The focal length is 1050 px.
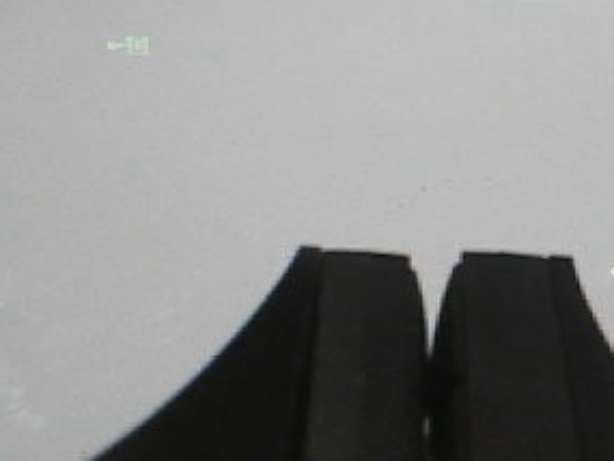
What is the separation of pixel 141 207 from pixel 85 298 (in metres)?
0.069

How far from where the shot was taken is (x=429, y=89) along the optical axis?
0.584 meters

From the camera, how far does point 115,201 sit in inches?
20.38

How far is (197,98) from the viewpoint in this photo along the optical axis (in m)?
0.609

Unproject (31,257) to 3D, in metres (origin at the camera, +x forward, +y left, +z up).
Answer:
(0.484, 0.118, -0.010)

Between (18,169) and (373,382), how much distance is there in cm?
48.9

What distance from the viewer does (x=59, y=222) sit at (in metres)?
0.506

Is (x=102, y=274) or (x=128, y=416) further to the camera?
(x=102, y=274)

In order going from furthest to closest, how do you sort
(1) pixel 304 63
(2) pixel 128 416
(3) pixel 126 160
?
(1) pixel 304 63 → (3) pixel 126 160 → (2) pixel 128 416

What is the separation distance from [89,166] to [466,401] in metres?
0.479

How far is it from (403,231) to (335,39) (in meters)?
0.236

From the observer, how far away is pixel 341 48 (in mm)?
648

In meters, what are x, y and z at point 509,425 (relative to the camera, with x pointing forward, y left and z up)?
(0.087, -0.016, -0.016)

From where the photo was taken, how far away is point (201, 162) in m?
0.541

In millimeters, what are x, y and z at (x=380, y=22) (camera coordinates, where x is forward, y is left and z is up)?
(680, -47, 135)

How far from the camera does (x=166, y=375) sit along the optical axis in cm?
40.1

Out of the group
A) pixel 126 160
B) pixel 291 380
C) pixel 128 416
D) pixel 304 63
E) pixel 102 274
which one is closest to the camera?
pixel 291 380

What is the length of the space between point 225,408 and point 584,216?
1.269 feet

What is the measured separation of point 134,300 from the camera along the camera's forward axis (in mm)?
446

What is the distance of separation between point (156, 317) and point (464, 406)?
0.350m

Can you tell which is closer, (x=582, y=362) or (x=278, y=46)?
(x=582, y=362)

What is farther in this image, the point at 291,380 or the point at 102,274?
the point at 102,274

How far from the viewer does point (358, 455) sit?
3.40 inches
